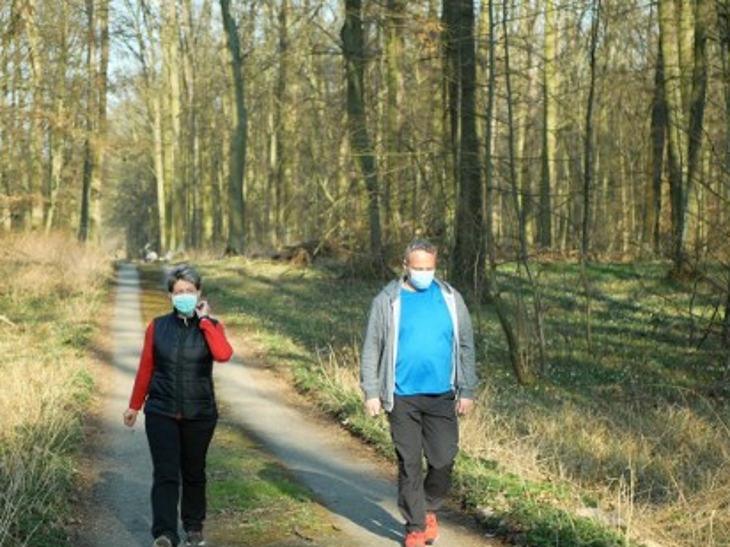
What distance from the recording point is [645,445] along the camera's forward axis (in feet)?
37.1

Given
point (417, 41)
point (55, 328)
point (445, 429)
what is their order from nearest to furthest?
point (445, 429) → point (55, 328) → point (417, 41)

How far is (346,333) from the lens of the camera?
65.0 ft

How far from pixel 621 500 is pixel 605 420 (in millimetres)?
5157

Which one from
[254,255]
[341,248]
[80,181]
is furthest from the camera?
[80,181]

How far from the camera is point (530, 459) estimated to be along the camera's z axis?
972 cm

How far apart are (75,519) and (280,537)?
163 centimetres

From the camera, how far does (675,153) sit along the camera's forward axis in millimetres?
25475

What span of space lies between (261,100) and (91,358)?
123 feet

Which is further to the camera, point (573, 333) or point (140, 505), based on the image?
point (573, 333)

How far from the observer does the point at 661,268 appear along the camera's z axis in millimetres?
28578

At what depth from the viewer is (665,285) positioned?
24.7m

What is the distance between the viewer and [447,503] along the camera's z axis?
8969mm

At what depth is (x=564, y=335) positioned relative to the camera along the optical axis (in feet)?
64.3

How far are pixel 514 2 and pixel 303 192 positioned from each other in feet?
117

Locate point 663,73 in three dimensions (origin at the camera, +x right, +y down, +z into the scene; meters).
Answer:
(6.75, -4.53, 25.17)

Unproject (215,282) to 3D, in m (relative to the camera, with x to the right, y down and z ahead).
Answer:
(-4.10, 0.24, 30.00)

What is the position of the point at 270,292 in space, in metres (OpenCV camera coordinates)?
(-2.39, 0.49, 27.67)

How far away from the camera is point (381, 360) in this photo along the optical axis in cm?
755

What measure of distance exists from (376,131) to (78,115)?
1528 cm

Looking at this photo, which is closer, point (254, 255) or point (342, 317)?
point (342, 317)

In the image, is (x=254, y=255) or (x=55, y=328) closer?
(x=55, y=328)

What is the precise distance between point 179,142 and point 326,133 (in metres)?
16.6
